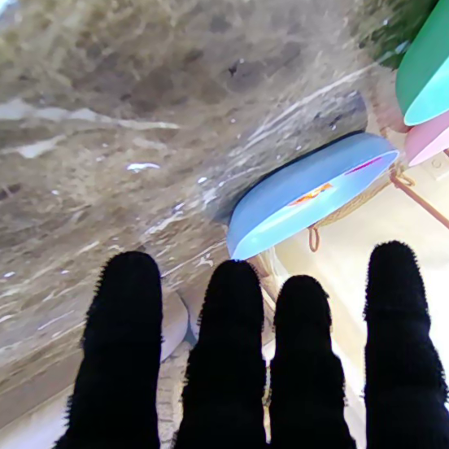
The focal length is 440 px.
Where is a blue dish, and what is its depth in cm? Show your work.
Location: (322, 180)
Edges: (227, 235), (390, 144)
Apparent size = sqrt((390 - 227)**2 + (235 - 144)**2) = 187 px
True size ~ 12.0 cm
Distance from the camera = focal length * true size / apparent size = 440 * 12.0 / 187 = 28.2 cm
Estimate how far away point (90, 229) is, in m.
0.200
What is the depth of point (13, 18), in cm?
8.5
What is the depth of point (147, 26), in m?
0.106
